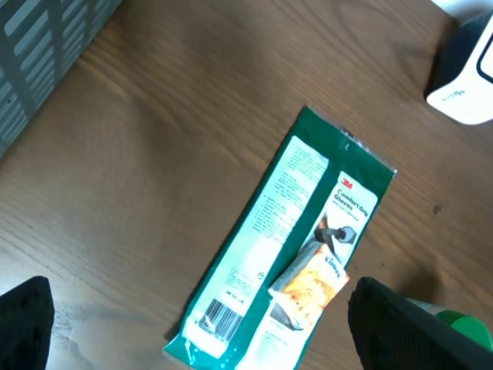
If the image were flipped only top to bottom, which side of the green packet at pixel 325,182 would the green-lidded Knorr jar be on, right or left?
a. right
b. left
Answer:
a
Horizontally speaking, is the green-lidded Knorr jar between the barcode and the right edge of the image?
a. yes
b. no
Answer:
a
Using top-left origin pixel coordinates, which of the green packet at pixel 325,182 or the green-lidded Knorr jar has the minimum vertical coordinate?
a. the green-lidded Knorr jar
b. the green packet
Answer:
b
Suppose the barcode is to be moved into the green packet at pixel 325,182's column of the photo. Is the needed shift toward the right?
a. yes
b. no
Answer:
a
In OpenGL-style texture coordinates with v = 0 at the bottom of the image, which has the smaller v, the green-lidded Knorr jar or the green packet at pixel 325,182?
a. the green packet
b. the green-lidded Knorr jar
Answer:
b
